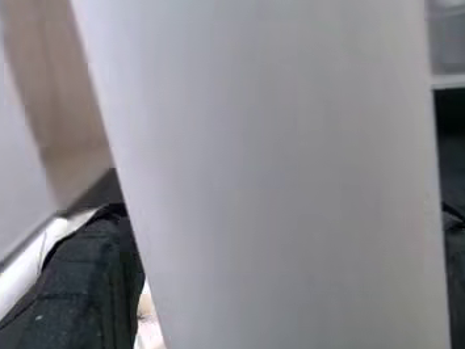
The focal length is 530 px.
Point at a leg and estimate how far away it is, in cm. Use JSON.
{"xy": [254, 117], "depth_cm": 5.5}
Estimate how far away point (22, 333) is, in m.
0.065
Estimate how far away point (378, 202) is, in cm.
5.8
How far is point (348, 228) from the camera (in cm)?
5.8
